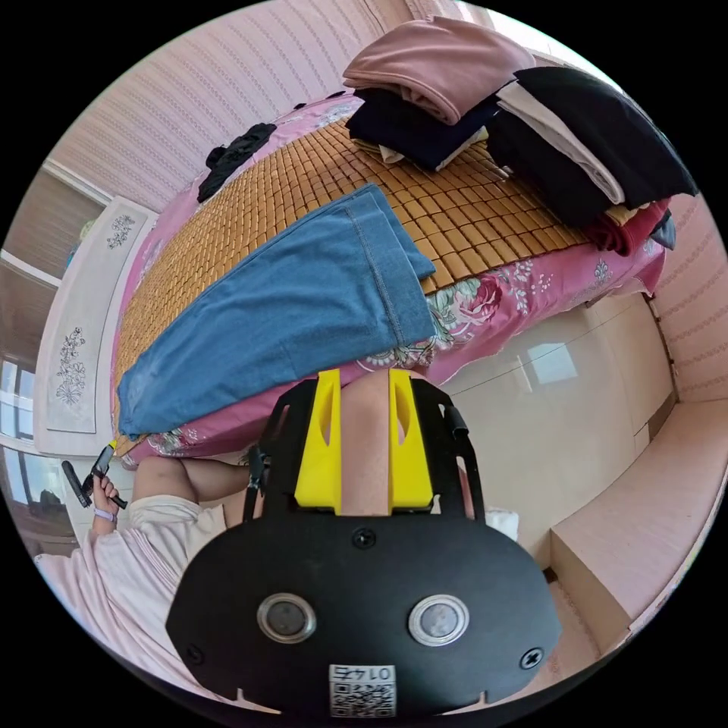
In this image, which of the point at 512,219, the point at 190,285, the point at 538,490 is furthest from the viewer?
the point at 538,490

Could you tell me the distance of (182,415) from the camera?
1.066ft

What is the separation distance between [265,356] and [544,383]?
2.778ft

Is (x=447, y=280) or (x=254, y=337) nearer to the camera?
(x=447, y=280)

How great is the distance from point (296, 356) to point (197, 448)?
402 millimetres

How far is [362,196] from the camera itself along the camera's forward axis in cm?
26.7

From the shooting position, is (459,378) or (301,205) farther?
(459,378)

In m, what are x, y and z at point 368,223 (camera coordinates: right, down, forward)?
(0.006, -0.206, 0.255)

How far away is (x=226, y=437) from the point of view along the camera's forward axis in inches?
14.36

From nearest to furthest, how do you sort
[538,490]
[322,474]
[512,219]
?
[322,474]
[512,219]
[538,490]

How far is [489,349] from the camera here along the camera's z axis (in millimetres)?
365

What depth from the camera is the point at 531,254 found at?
0.651 ft

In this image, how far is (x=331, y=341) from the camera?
25.2cm

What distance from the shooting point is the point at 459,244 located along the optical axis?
0.757 feet

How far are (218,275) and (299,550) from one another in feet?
1.692

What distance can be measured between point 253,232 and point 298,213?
12.7 centimetres

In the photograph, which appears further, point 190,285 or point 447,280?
point 190,285

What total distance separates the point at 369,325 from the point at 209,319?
31.3 centimetres

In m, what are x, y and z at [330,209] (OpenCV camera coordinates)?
(-0.055, -0.266, 0.289)

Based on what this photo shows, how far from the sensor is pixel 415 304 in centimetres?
22.7

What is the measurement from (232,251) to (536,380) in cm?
98.3

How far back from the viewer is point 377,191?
269 millimetres

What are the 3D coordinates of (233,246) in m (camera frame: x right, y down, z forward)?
(-0.299, -0.287, 0.387)
